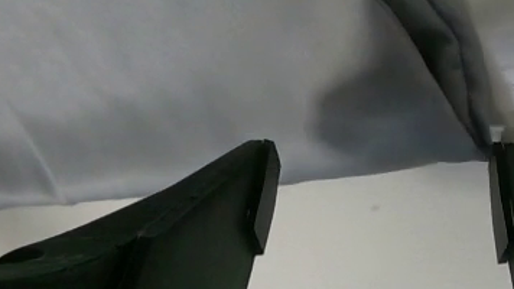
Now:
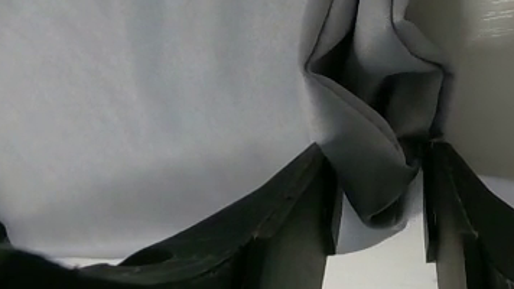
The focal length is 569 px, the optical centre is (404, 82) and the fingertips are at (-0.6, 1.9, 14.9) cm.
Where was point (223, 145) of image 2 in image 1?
[177, 82]
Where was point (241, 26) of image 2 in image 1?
out of view
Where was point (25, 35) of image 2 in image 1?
out of view
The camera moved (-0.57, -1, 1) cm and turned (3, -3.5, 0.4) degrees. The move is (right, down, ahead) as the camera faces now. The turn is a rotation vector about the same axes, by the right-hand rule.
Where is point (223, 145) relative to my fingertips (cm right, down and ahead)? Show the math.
Match in image 1: (177, 82)
Lens distortion: small
With the camera's turn undone = (177, 82) rotated by (-3, 3.5, -0.4) degrees = (216, 113)
Disparity in y = 113 - 145 = -32 px
Pixels from centre = 113 - 82 = 31 px
Depth = (focal length * move down - pixels from centre * move ahead) / disparity = (569 * (-1) - 31 * 1) / (-32) = (-569 - 31) / (-32) = -600 / (-32) = 18.8 cm
Right of the camera = (x - centre x) * depth / focal length = (223 - 404) * 18.8 / 569 = -6.0 cm
Down from the camera = (y - centre y) * depth / focal length = (145 - 82) * 18.8 / 569 = 2.1 cm
Offset = (right, down, depth) - fingertips = (-6.0, 2.1, 18.8) - (-0.6, 1.9, 14.9) = (-5.4, 0.2, 3.9) cm
Would closing now pinch that exact spot? no
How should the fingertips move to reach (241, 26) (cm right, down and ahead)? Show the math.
Match in image 1: out of view, so can't triangulate
Depth by eye: about 16.8 cm
Right of the camera = (x - centre x) * depth / focal length = (241 - 404) * 16.8 / 569 = -4.8 cm
Down from the camera = (y - centre y) * depth / focal length = (26 - 82) * 16.8 / 569 = -1.7 cm
Offset = (right, down, depth) - fingertips = (-4.8, -1.7, 16.8) - (-0.6, 1.9, 14.9) = (-4.2, -3.6, 1.9) cm
Would closing now pinch that exact spot? no
